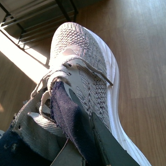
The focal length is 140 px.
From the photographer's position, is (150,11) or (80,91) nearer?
(80,91)

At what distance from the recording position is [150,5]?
2.607 feet

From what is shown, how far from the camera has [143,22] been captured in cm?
75.5

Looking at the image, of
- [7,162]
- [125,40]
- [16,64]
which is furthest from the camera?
[16,64]

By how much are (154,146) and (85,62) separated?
1.559 ft

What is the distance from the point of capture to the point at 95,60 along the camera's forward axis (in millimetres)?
159

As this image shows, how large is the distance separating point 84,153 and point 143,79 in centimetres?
59.9

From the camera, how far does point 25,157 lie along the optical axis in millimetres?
97

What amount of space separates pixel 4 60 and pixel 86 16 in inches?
29.31

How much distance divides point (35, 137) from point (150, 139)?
0.500 metres

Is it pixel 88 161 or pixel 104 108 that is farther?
pixel 104 108

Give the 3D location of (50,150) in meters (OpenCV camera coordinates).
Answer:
(-0.024, 0.049, 0.102)

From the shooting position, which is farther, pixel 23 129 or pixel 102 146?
pixel 23 129

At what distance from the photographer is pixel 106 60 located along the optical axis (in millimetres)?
176

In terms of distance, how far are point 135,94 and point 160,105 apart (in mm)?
96

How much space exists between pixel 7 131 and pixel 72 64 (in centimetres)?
7.2

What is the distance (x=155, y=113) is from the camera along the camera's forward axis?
527 millimetres

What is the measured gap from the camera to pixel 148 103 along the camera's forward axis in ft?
1.811

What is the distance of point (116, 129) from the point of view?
0.441 ft

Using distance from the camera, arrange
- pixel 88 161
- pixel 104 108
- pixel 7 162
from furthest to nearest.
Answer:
pixel 104 108
pixel 7 162
pixel 88 161

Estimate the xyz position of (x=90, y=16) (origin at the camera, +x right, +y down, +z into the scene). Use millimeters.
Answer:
(46, -438, 949)

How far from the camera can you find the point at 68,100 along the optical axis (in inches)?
3.01

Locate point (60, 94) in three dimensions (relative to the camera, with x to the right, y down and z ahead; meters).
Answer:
(-0.013, 0.006, 0.079)
